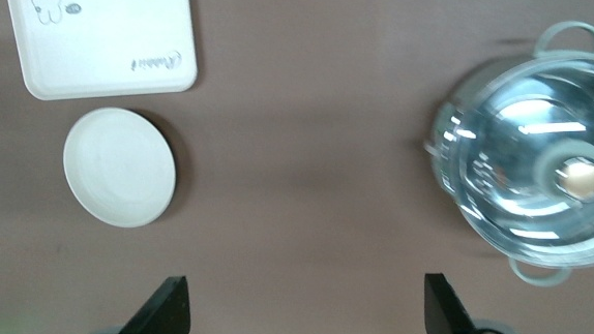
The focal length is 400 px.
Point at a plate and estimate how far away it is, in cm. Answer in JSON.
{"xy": [117, 168], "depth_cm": 66.8}
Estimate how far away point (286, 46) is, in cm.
59.3
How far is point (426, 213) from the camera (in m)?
0.605
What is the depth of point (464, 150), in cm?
46.9
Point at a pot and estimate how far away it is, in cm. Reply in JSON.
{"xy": [553, 165], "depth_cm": 40.5}
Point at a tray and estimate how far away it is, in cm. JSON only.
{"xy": [99, 19], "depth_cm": 62.6}
